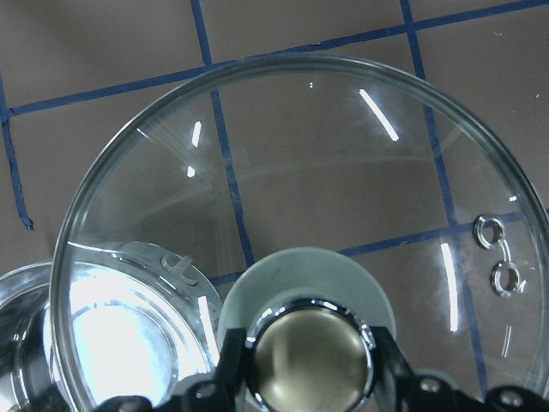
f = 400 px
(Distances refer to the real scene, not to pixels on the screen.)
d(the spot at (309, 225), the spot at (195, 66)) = 22.6 cm.
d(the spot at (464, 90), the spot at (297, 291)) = 40.1 cm.
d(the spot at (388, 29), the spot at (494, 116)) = 15.9 cm.
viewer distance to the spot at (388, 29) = 46.0 cm.
